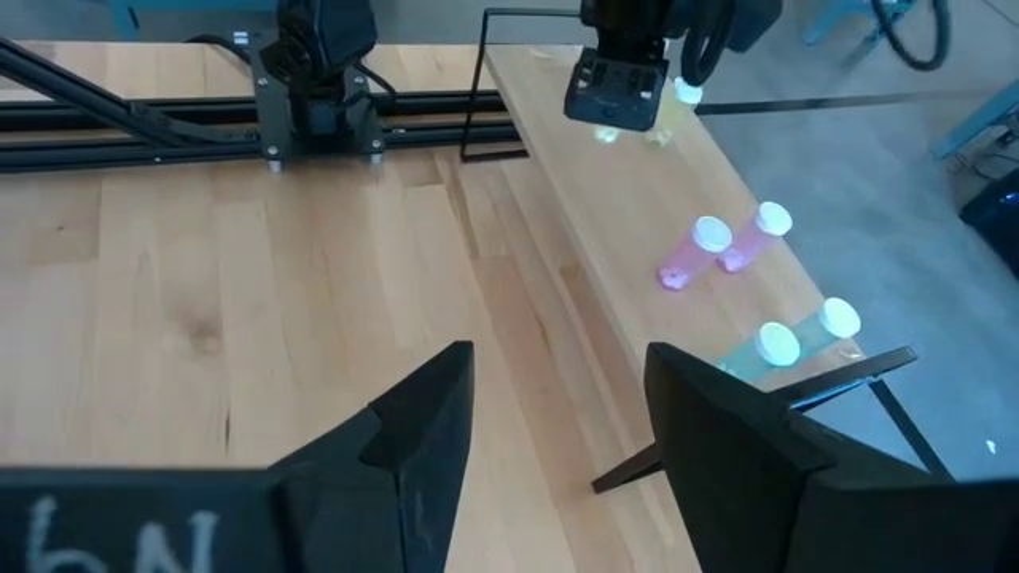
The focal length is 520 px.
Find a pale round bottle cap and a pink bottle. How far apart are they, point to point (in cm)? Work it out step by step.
Pale round bottle cap: pixel (776, 343), depth ≈ 31.7 cm
Pink bottle: pixel (709, 239), depth ≈ 34.9 cm
Offset in the image plane ≈ 7.3 cm
Depth offset = 34.9 - 31.7 = 3.2 cm
Straight-line distance = √(offset in the image plane² + depth offset²) = √(7.3² + 3.2²) = 8.0 cm
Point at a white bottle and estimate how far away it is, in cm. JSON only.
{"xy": [680, 104], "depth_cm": 44.7}
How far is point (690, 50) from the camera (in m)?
0.326
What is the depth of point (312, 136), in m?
0.553
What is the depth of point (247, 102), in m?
0.564
